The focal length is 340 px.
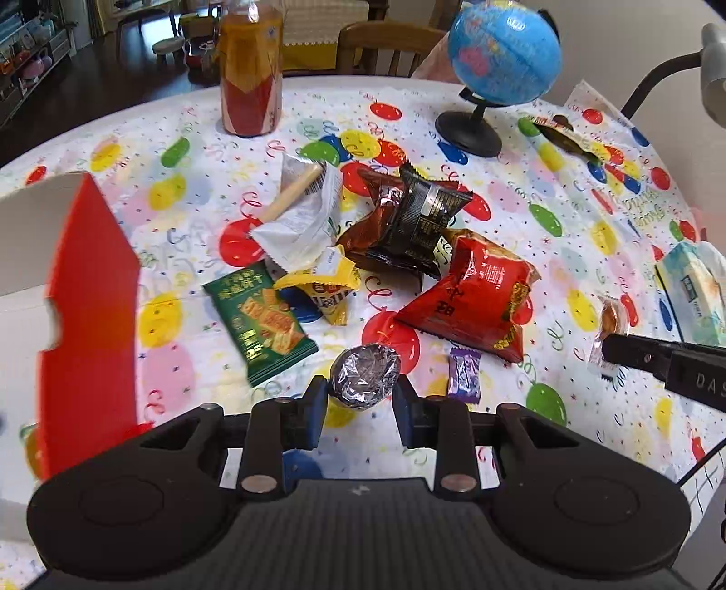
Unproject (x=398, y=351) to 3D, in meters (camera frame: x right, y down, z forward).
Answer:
(0.029, 0.036, 0.247)

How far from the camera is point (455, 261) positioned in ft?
0.766

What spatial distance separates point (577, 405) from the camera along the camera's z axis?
0.806ft

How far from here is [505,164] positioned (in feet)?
1.280

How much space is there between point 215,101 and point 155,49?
2.461 meters

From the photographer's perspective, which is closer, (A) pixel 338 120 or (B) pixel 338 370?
(B) pixel 338 370

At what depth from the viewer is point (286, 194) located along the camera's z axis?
271 millimetres

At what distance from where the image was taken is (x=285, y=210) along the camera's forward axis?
27.5cm

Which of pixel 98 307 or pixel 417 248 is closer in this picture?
pixel 98 307

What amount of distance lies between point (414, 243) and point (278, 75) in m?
0.243

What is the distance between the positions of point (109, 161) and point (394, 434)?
41.8cm

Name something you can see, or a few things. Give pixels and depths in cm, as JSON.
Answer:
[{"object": "foil-wrapped round treat", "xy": [365, 375], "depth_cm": 14.2}, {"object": "purple candy", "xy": [464, 375], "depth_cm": 23.8}, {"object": "white packet", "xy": [304, 213], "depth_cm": 25.9}, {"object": "red-and-white cardboard box", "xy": [86, 295], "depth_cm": 15.0}]

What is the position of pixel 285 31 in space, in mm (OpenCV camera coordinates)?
(-374, -1375, 1293)

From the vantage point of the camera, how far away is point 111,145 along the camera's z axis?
30.9 cm

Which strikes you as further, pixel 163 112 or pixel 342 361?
pixel 163 112

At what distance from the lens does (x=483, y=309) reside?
0.730ft

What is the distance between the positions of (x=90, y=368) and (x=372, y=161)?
1.052ft

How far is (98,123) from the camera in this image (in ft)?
1.081
